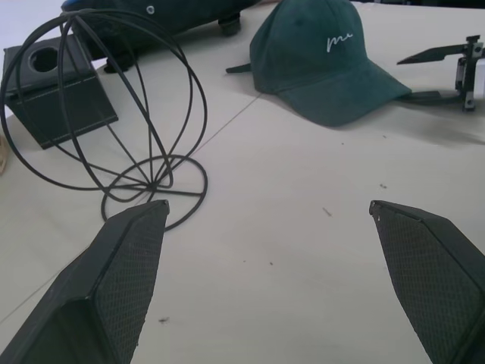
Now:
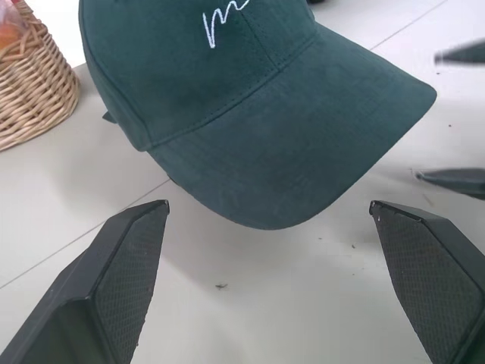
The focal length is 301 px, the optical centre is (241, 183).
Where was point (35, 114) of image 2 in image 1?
out of view
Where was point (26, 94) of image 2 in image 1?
out of view
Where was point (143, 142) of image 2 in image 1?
moved
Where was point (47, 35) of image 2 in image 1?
out of view
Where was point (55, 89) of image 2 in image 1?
out of view
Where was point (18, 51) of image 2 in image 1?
out of view
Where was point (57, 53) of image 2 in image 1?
out of view
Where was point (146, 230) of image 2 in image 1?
on the gripper
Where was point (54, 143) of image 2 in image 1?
out of view
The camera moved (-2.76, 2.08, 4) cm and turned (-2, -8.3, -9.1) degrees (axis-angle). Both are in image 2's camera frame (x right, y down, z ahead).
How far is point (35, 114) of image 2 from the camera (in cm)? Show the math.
In image 1: out of view, so can't triangulate
Depth ≈ 36.3 cm
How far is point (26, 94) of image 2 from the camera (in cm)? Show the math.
In image 1: out of view, so can't triangulate
Depth ≈ 34.7 cm
